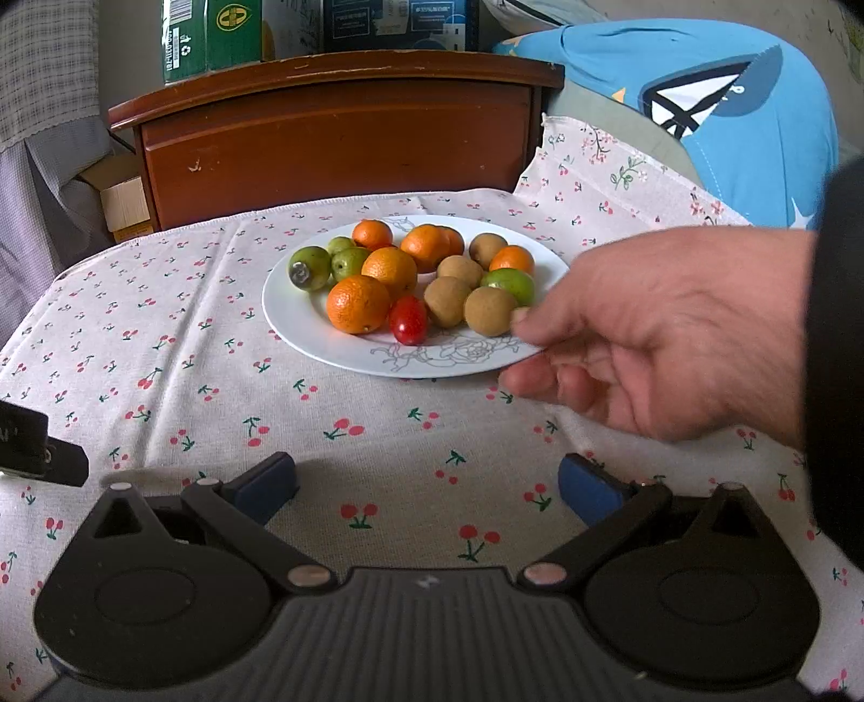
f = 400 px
How about the red tomato, does it exceed 37 millimetres across? Answer: no
In three-dimensional space, how far apart are the brown wooden cabinet at pixel (x=335, y=141) and the white plate at pixel (x=303, y=329)? Roughly is fine. Answer: About 262 millimetres, straight-line.
